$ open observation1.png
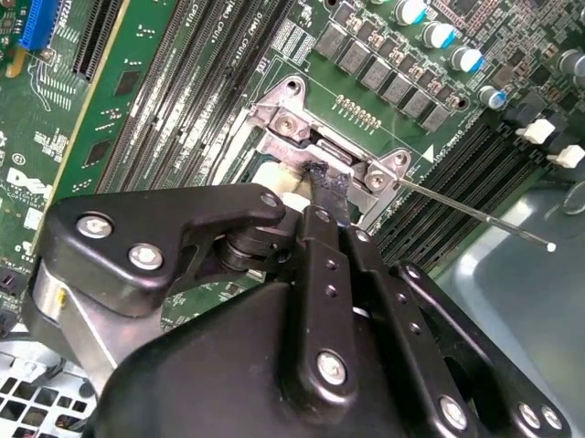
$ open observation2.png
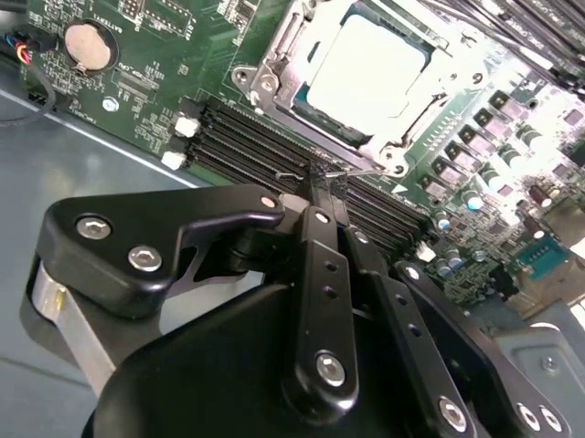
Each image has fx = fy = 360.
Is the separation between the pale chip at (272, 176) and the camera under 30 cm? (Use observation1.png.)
yes
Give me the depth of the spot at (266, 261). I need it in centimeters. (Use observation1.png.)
11
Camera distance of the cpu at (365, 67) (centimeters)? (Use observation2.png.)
16
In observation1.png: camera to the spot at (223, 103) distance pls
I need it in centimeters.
14
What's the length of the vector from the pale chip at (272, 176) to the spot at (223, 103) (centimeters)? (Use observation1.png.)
3
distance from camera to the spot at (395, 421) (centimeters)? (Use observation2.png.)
7
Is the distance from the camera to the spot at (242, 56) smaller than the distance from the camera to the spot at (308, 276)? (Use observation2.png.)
no
